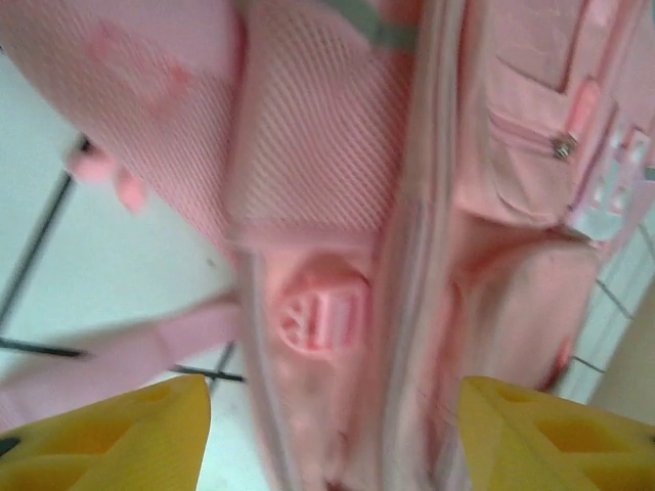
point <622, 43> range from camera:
0.230 m.
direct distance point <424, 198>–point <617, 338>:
0.689 m.
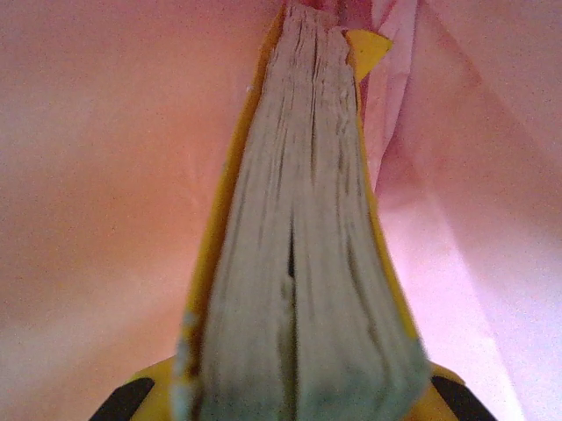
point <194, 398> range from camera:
0.058 m.
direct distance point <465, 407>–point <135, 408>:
0.053 m.
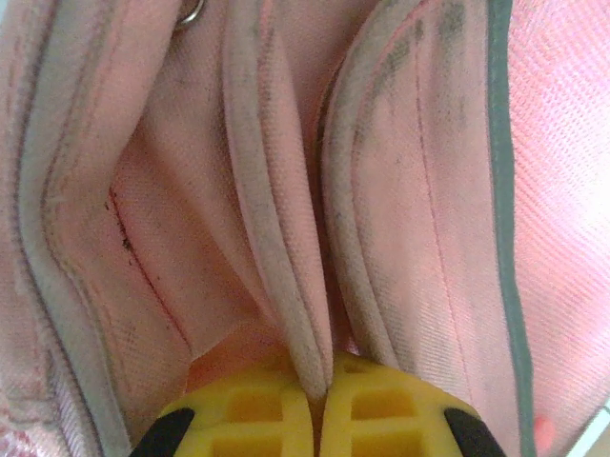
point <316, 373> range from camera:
0.074 m.
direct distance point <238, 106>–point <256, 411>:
0.055 m.
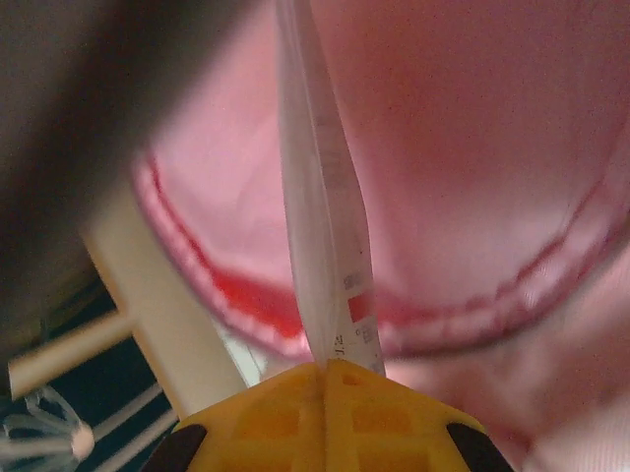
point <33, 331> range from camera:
0.604 m.
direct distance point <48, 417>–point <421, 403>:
0.718 m.
